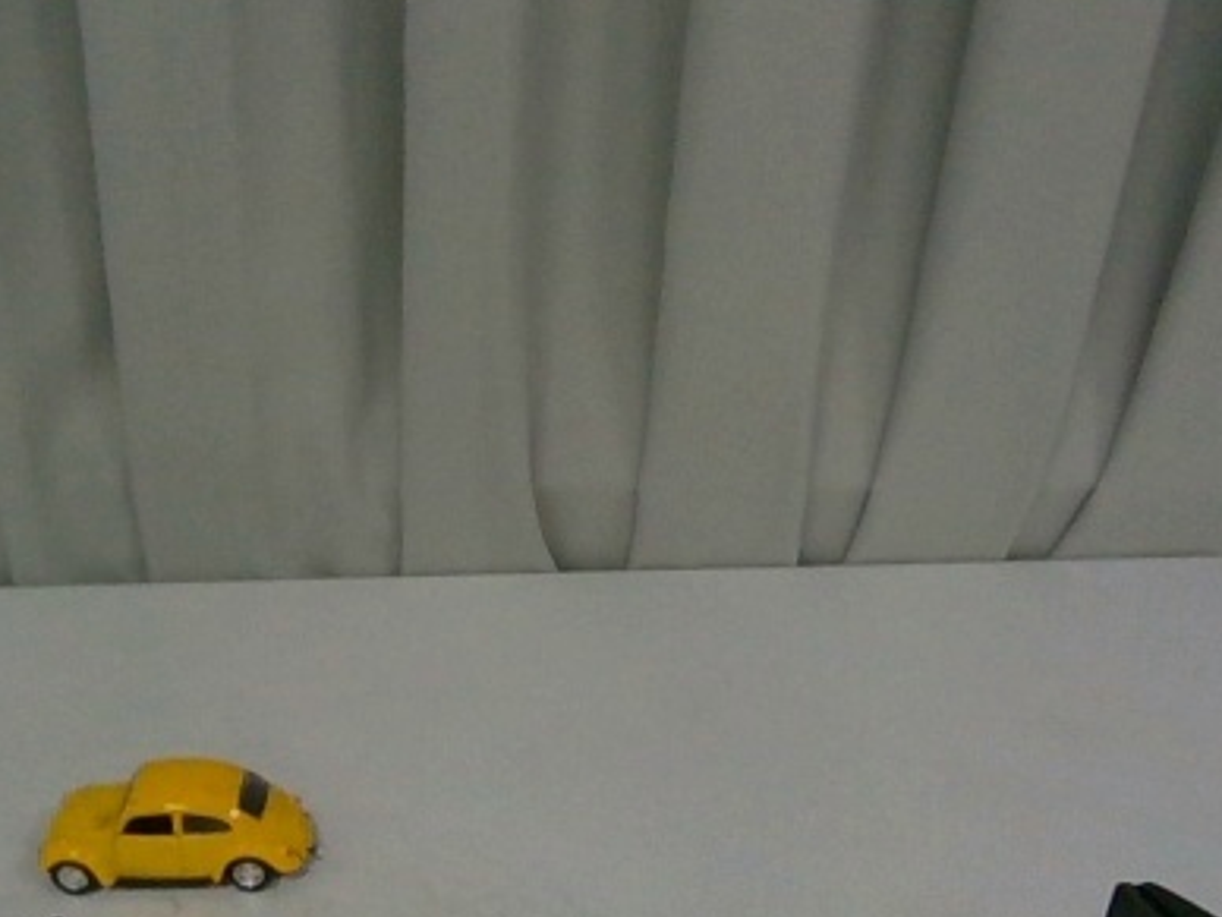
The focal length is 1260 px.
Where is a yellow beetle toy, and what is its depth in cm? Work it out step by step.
Position in the image: (177, 833)
Edges: (48, 827), (312, 822)
Size in pixels = sqrt((312 - 48)**2 + (827 - 822)**2) = 264 px
Physical size ~ 10.2 cm
Depth = focal length * physical size / size in pixels = 1260 * 10.2 / 264 = 48.7 cm
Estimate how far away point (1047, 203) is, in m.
0.566
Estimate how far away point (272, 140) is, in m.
0.553
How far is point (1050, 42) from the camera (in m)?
0.529
